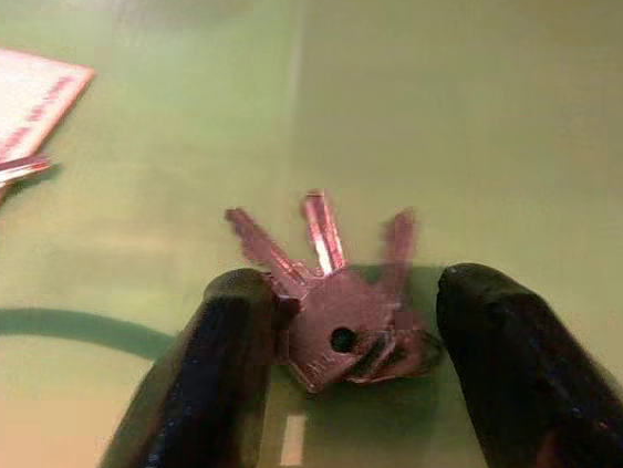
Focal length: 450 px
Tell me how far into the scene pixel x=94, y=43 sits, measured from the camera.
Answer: 0.158 m.
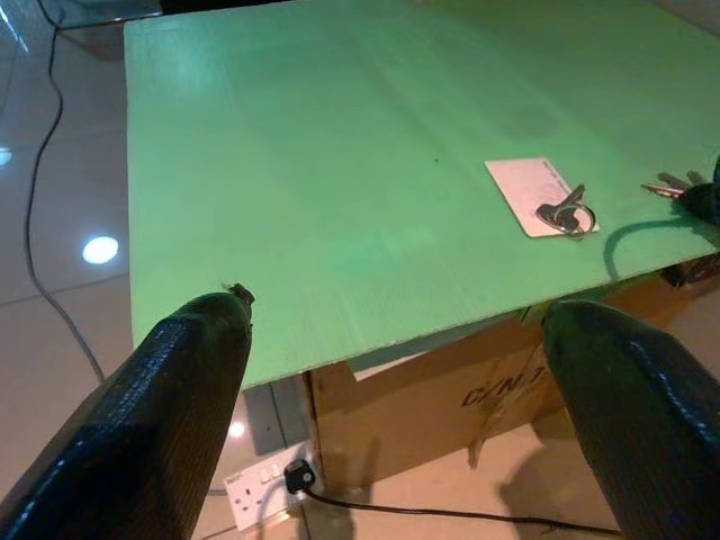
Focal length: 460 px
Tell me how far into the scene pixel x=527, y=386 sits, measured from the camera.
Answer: 0.610 m.
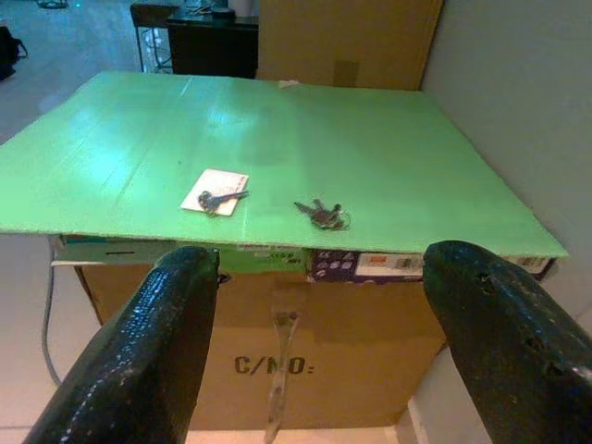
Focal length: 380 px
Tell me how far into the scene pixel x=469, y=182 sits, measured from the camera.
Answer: 0.482 m.
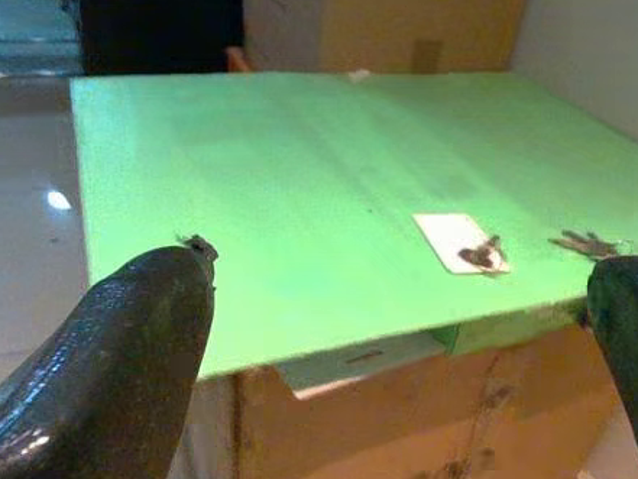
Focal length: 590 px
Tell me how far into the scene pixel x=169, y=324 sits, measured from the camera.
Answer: 0.083 m.
